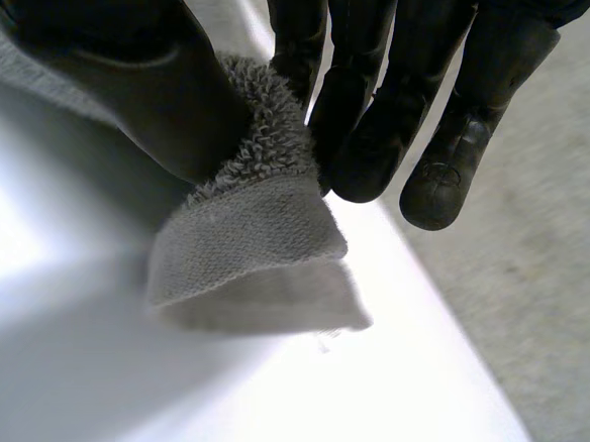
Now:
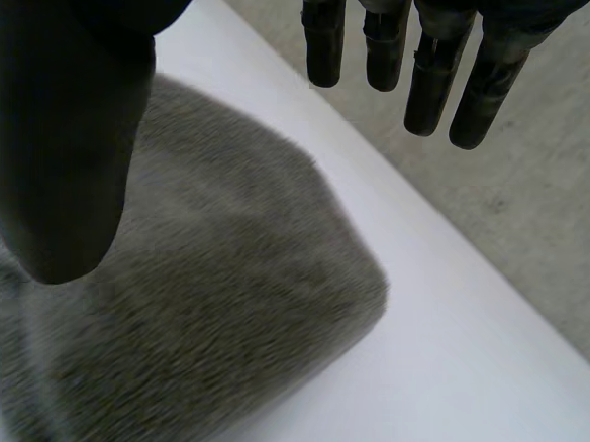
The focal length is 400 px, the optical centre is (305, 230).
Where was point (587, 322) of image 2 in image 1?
[470, 293]
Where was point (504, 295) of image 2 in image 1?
[397, 255]
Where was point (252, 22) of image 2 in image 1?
out of view
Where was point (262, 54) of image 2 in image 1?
out of view
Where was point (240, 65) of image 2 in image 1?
out of view
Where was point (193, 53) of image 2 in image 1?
out of view
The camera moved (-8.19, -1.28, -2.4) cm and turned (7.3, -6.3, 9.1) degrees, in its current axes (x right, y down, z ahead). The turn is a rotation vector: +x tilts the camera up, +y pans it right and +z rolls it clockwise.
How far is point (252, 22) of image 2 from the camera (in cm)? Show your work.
Match in image 1: out of view, so can't triangulate
Depth ≈ 82.8 cm
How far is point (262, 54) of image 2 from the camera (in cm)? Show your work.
Match in image 1: out of view, so can't triangulate
Depth ≈ 71.8 cm
